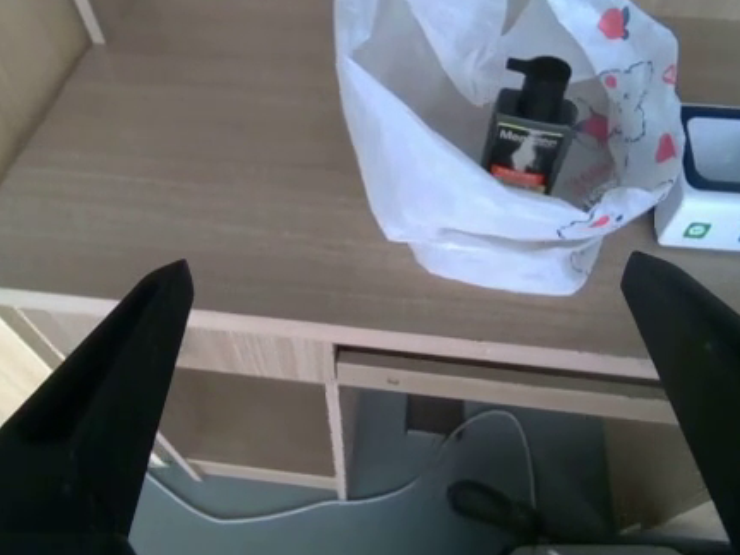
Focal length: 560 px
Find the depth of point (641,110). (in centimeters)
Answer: ~46.3 centimeters.
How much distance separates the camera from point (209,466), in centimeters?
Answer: ~97.6 centimeters.
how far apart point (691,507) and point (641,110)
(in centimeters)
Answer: ~62.7 centimeters.
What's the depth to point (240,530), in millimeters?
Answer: ~996 millimeters.
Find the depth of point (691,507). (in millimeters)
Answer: ~810 millimeters.
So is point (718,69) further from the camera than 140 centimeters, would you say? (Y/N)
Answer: N.
